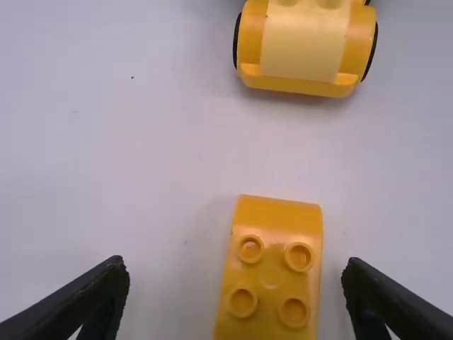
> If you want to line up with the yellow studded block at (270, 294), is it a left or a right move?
Right
